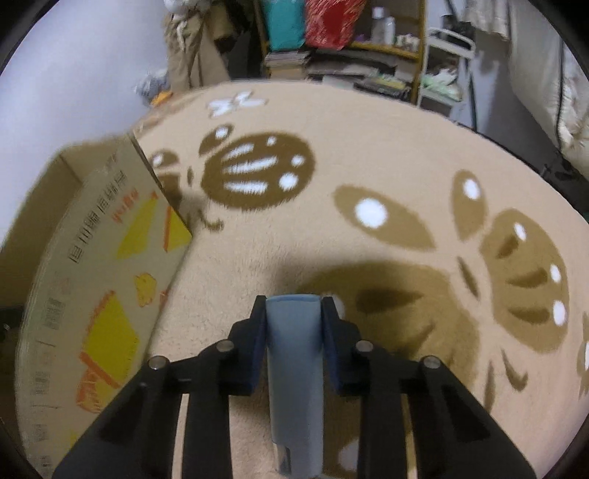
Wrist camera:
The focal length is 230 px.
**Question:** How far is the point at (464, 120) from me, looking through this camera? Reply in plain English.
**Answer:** Roughly 834 mm.

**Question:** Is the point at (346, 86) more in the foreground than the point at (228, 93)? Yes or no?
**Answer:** no

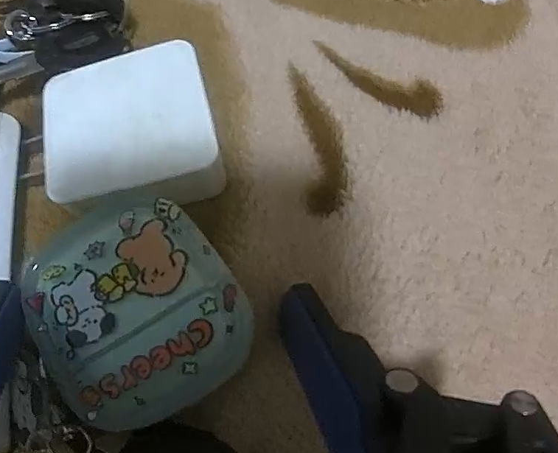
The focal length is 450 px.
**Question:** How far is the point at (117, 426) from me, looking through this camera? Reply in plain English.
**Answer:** Roughly 100 mm.

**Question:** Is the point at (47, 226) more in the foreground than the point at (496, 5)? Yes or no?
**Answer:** yes

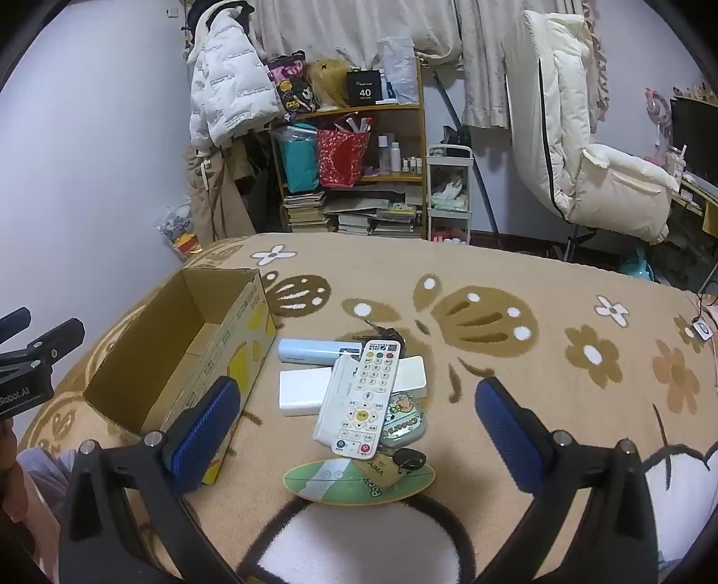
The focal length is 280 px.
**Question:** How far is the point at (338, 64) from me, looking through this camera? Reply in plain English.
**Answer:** Roughly 920 mm.

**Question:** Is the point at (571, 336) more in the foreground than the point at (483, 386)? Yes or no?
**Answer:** no

